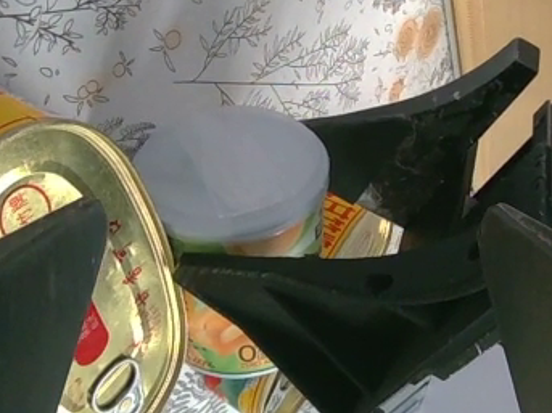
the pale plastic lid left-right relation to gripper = left
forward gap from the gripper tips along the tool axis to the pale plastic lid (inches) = 2.2
